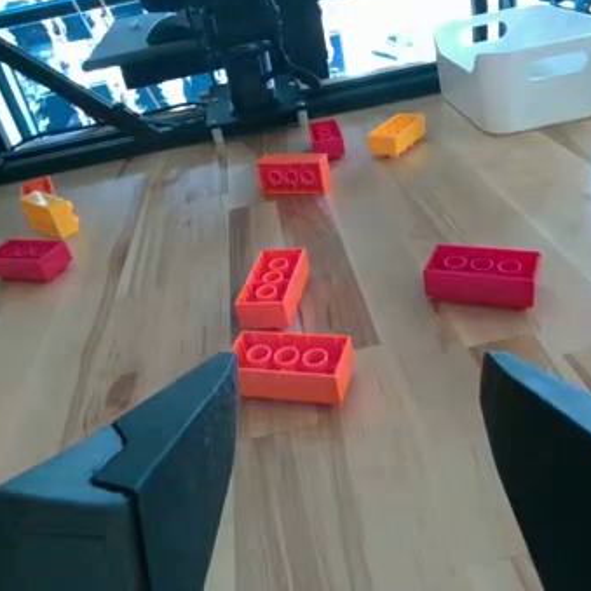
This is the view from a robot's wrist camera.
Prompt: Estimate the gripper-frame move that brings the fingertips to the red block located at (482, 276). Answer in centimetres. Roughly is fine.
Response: The hand-frame displacement from the fingertips to the red block located at (482, 276) is 9 cm to the right, 6 cm down and 21 cm forward.

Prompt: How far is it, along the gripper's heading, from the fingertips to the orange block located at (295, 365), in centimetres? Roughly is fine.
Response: Approximately 17 cm.

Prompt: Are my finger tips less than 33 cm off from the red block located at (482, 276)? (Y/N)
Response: Y

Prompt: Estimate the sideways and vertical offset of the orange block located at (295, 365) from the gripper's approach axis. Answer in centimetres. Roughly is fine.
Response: Move the gripper 2 cm to the left and 9 cm down.

